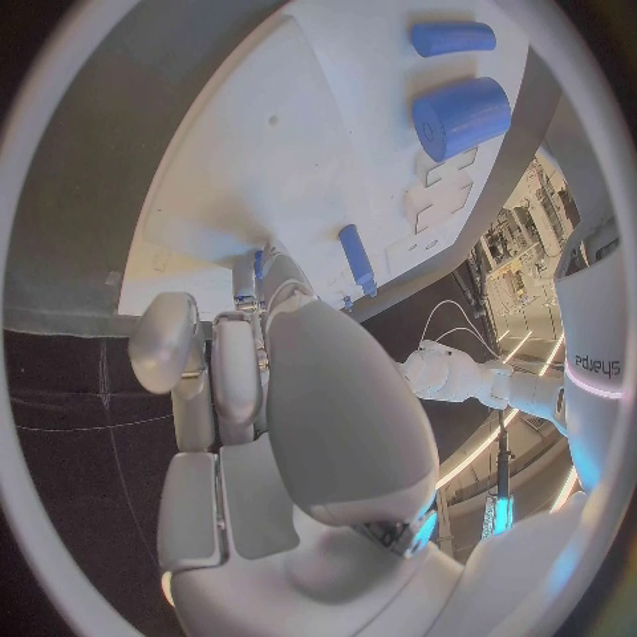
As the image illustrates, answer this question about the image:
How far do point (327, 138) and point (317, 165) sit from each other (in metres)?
0.015

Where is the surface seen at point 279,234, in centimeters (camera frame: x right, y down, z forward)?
(-2.5, -5.1, 13.0)

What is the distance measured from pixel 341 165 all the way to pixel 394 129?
0.134 feet

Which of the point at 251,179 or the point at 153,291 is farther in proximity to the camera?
the point at 153,291

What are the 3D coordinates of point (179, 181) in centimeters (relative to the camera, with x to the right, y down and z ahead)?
(-6.7, -5.5, 6.6)

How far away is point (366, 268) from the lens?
0.436ft

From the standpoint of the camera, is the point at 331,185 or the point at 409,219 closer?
the point at 331,185

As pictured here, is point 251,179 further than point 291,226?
No

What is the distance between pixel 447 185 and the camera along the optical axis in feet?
0.391

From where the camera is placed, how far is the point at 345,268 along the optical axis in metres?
0.237

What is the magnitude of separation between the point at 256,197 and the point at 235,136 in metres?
0.035

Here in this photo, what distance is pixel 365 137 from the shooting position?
0.085 meters

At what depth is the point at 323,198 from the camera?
0.118 metres

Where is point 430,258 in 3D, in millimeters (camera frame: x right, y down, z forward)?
(267, -107, 343)

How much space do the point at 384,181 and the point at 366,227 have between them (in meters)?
0.048

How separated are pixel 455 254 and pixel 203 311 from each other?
591 mm

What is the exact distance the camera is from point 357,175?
0.109 meters

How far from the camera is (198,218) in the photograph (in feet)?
0.290

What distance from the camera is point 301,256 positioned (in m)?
0.168

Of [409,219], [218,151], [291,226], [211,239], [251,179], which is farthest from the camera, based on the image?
[409,219]

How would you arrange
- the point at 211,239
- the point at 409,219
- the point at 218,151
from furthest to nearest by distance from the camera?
the point at 409,219 → the point at 211,239 → the point at 218,151

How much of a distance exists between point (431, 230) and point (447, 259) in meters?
0.300

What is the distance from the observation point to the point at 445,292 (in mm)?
663
